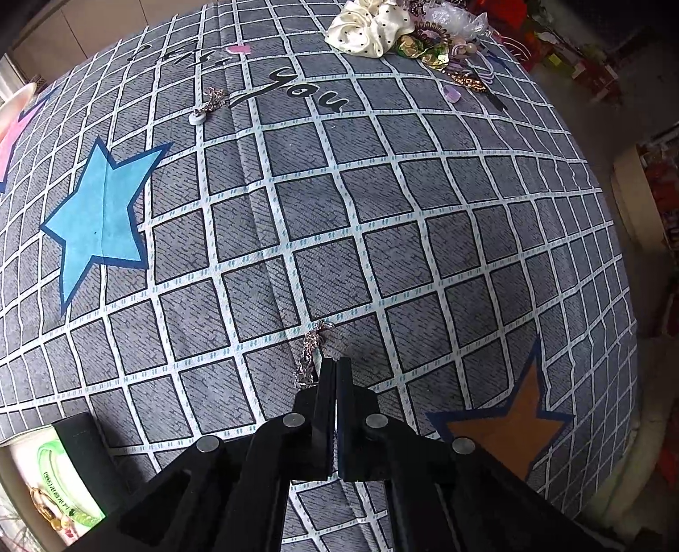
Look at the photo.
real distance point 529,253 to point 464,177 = 0.08 m
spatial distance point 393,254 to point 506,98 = 0.25 m
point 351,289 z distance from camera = 0.15 m
